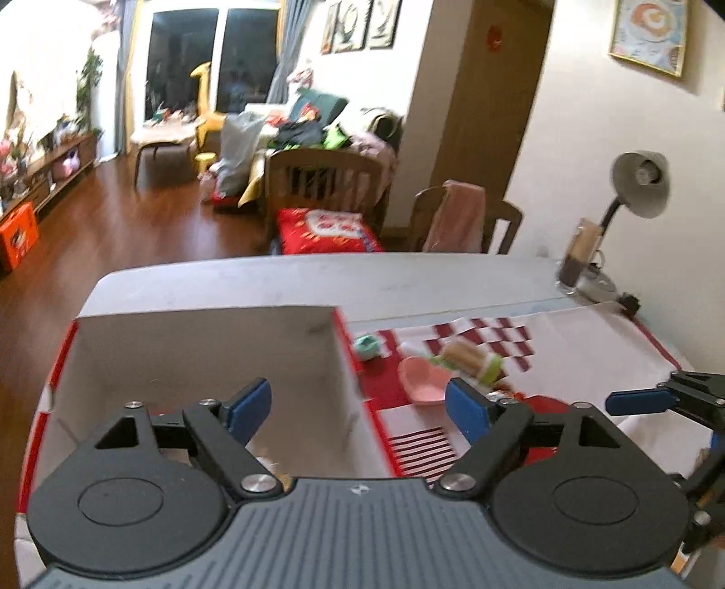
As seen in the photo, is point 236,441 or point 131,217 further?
point 131,217

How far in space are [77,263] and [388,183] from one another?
205.6cm

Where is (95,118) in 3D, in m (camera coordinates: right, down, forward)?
(-3.283, -2.303, 2.789)

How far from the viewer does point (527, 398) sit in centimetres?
40.7

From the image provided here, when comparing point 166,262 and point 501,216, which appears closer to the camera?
point 501,216

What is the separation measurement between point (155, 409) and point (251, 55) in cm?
481.6

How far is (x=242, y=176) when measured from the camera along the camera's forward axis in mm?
2241

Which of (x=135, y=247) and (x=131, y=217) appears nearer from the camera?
(x=135, y=247)

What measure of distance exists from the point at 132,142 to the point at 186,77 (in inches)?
71.02

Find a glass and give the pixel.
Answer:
(578, 255)

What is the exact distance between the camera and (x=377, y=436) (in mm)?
233

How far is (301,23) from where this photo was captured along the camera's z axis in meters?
3.280

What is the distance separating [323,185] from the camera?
1.770 metres

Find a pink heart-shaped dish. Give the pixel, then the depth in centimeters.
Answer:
(423,378), 41.4 centimeters

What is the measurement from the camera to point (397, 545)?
42 mm

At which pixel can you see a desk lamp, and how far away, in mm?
(639, 185), 486 mm

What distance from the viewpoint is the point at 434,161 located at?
7.131 ft

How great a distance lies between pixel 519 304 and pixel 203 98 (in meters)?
4.547

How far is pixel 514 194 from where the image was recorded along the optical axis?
122.3 centimetres

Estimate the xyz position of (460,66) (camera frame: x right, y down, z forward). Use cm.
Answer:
(66.4, -153.9, 175.5)
